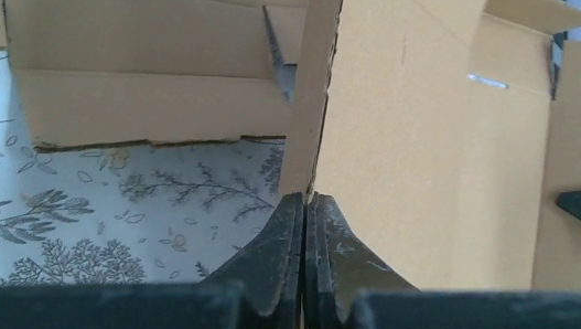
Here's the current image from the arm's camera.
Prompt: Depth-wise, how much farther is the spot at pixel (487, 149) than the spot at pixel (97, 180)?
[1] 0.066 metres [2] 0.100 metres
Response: [2]

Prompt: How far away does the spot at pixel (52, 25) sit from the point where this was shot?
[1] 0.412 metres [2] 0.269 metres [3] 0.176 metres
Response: [2]

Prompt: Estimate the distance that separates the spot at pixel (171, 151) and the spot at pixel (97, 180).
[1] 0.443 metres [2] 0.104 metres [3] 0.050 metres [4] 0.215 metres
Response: [3]

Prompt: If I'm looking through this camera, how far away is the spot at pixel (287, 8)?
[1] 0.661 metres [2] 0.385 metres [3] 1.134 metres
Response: [2]

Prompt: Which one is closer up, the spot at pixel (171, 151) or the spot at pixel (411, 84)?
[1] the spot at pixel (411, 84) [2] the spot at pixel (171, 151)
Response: [1]

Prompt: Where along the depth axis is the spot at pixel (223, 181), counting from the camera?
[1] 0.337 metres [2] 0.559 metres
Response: [1]

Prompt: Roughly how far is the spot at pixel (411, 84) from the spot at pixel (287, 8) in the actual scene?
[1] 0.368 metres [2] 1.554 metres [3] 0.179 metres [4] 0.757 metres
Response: [3]

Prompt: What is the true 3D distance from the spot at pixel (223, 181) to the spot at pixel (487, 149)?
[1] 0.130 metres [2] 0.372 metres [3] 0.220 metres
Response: [3]

